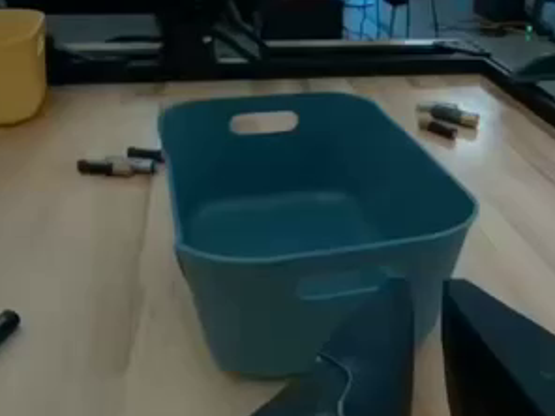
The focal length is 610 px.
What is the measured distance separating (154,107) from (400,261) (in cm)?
45.1

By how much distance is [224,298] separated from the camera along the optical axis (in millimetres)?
251

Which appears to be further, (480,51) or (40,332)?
(480,51)

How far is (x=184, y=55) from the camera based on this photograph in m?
0.71

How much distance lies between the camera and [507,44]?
4.13m

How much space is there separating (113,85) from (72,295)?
1.305 ft

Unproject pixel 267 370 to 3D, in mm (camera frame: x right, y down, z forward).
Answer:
(-4, 73, 280)

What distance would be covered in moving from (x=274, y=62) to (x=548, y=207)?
390 millimetres

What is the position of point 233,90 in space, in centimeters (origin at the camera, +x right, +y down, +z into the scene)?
(-4.6, -13.0, 69.3)

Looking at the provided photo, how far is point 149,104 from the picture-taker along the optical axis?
653 mm

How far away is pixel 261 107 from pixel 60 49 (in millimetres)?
404

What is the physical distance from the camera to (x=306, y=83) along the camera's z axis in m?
0.72

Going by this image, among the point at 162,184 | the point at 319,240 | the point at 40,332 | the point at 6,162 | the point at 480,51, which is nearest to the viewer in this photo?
the point at 40,332

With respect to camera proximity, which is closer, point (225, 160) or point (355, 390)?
point (355, 390)

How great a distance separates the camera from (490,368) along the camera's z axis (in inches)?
3.03

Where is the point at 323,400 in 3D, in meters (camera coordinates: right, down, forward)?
(0.005, 0.020, 0.065)

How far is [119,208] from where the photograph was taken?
17.96 inches

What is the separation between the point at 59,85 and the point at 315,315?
55.0 centimetres

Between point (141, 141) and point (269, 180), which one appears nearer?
point (269, 180)

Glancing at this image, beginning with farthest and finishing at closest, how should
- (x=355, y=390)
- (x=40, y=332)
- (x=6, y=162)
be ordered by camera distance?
1. (x=6, y=162)
2. (x=40, y=332)
3. (x=355, y=390)

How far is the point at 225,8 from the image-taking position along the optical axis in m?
0.72

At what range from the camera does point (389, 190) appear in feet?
1.26

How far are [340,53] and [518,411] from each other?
2.505 feet
